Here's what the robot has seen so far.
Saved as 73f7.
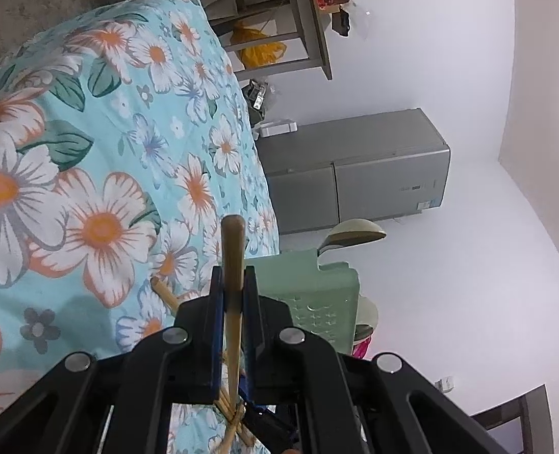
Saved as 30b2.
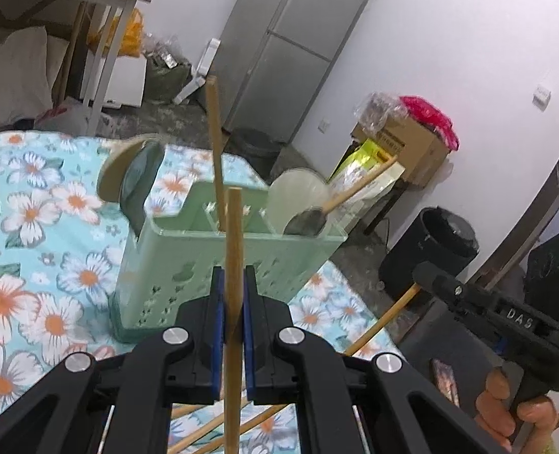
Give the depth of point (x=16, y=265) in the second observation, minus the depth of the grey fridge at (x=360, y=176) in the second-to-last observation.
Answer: -193 centimeters
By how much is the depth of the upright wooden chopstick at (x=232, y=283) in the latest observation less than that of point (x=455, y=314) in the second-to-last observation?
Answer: 181 centimeters
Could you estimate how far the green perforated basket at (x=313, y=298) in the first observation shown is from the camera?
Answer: approx. 30 centimeters
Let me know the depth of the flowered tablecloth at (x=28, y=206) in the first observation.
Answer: approx. 9 centimeters
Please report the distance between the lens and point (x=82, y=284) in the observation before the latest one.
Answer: approx. 11 centimeters
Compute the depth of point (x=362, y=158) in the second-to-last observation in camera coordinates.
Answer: approx. 209 centimeters
